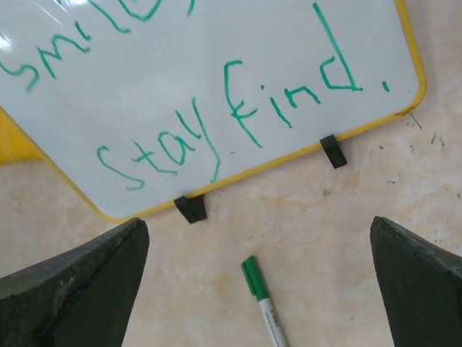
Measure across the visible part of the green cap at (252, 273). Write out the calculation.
Actual size ~ 3.9 cm
Endpoints: (247, 258), (262, 299)
Size in pixels = sqrt((262 - 247)**2 + (299 - 258)**2) = 44 px
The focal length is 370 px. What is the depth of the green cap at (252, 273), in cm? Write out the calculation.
Distance = focal length * actual size / size in pixels = 370 * 3.9 / 44 = 32.8 cm
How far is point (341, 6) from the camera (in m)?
0.263
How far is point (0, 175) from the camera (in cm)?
55.5
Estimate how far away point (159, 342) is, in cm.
36.7
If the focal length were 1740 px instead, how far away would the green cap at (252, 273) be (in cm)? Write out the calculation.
Distance = focal length * actual size / size in pixels = 1740 * 3.9 / 44 = 154.2 cm
